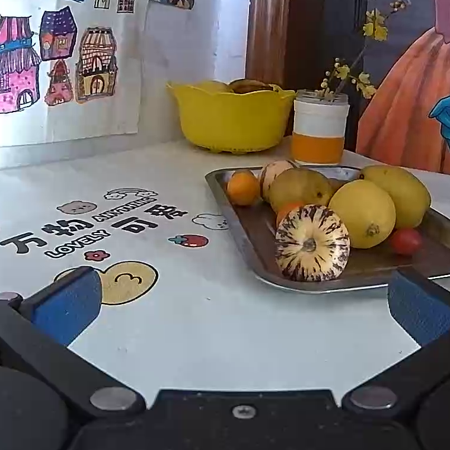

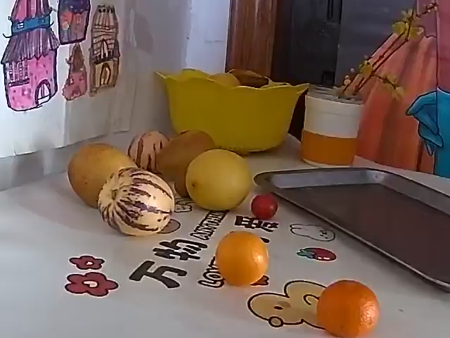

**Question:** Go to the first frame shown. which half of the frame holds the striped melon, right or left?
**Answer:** right

